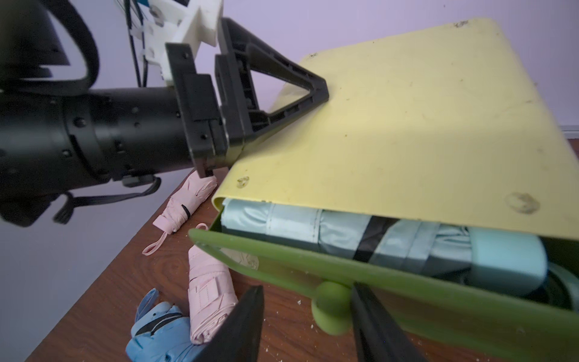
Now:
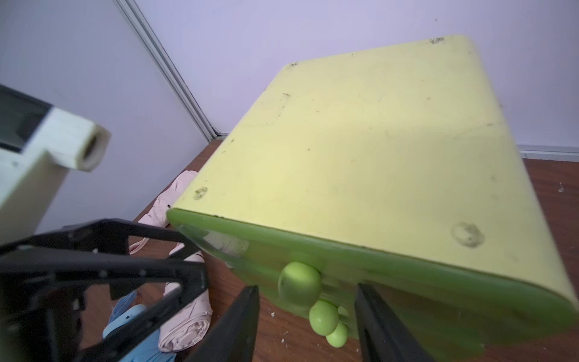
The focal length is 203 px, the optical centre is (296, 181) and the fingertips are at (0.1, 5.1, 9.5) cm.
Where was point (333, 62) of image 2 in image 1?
[353, 48]
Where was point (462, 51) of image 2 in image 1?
[489, 33]
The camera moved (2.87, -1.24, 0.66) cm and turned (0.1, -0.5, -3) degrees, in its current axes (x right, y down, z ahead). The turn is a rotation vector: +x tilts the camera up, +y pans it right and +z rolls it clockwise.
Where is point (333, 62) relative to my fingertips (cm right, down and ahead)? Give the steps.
Match in image 1: (353, 48)
Lens distortion: small
Without the rotation = (353, 48) rotated by (-0.1, 0.5, 3) degrees = (362, 51)
Parallax in x = 362 - 333 = 29 px
Pixels from centre = 362 - 296 = 66 px
Depth = (focal length * move right - pixels from centre * move ahead) / parallax = (203 * 2.87 - 66 * 0.66) / 29 = (582.61 - 43.56) / 29 = 539.05 / 29 = 18.6 cm
Right of the camera ≈ 3.4 cm
Down from the camera ≈ -10.2 cm
Offset = (right, down, depth) - fingertips = (3.4, -10.2, 18.6) - (0.1, 5.1, 9.5) = (3.3, -15.3, 9.1) cm
Would the fingertips close on that exact spot? no
